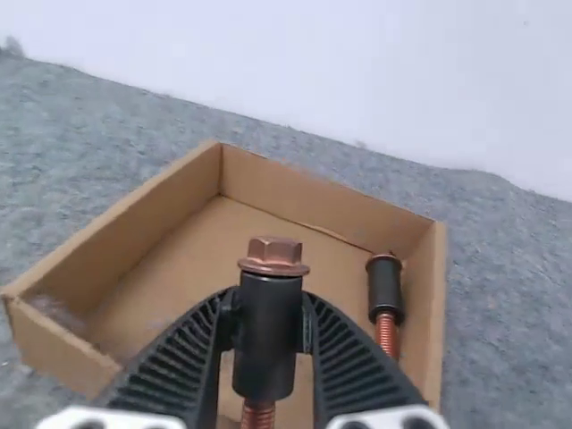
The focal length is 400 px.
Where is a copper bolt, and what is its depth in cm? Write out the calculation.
Pixel: (273, 255)
Edges: (272, 274), (275, 237)
Size in the image = sqrt((275 - 272)^2 + (274 - 237)^2) = 37 px
Actual size: about 1.1 cm
Distance from the camera = focal length * actual size / size in the image = 400 * 1.1 / 37 = 11.9 cm
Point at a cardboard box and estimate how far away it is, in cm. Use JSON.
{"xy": [165, 248], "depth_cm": 30.5}
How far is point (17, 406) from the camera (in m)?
0.201
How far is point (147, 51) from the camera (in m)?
0.479
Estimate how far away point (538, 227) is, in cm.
41.8
